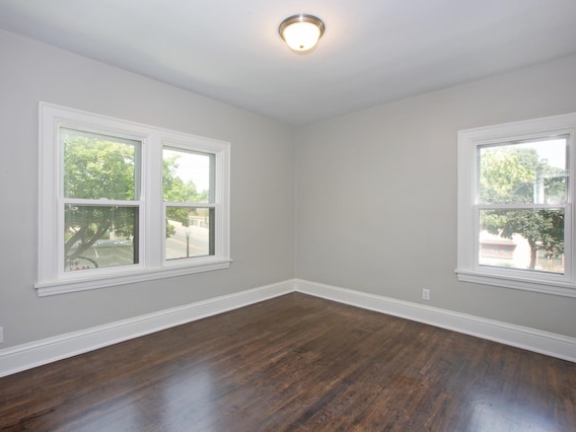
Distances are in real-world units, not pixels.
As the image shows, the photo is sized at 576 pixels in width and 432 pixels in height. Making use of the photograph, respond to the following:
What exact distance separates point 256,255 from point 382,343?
6.78 ft

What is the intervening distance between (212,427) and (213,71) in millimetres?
3010

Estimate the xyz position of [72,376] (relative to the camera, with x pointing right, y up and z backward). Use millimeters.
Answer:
(-1677, -1249, -2298)

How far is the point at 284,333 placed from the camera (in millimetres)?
3242

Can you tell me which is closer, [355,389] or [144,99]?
[355,389]

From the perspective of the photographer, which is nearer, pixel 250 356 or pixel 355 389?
pixel 355 389

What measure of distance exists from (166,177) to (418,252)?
3.10 meters

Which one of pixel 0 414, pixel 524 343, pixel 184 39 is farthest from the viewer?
pixel 524 343

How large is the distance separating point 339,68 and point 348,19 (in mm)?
763

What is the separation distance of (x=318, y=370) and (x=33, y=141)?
3037 mm

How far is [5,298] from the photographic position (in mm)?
2342

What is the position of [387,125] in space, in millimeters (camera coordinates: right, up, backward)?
(1281, 1169, -3937)

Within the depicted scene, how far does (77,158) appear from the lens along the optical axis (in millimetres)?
2754

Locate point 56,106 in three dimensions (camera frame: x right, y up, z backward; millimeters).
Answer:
(-2010, 944, -2557)

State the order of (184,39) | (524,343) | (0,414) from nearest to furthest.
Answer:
(0,414)
(184,39)
(524,343)

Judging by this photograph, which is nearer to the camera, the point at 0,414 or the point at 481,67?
the point at 0,414

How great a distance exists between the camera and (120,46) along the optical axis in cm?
256

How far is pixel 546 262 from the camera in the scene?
2.96 metres

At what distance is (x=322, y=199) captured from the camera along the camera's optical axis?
15.3ft

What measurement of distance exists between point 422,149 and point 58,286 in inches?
158

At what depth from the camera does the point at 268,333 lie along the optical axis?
3233 millimetres

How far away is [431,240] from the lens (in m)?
3.61

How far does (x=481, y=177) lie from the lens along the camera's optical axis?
10.9 ft
